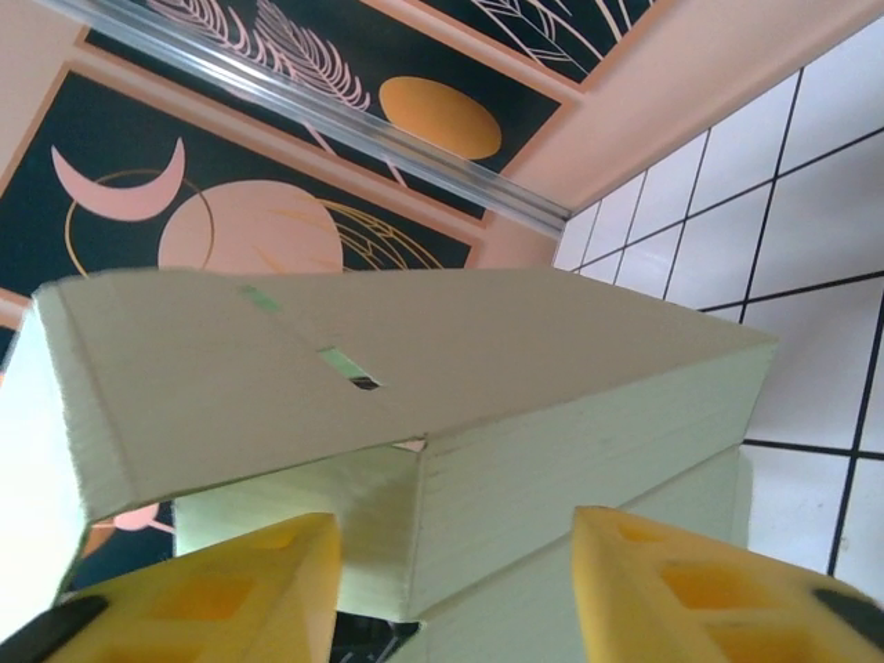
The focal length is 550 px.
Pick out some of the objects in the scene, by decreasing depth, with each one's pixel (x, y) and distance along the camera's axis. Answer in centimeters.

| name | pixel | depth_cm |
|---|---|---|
| clear plastic tube | [123, 21] | 73.2 |
| white cardboard box | [532, 397] | 11.2 |

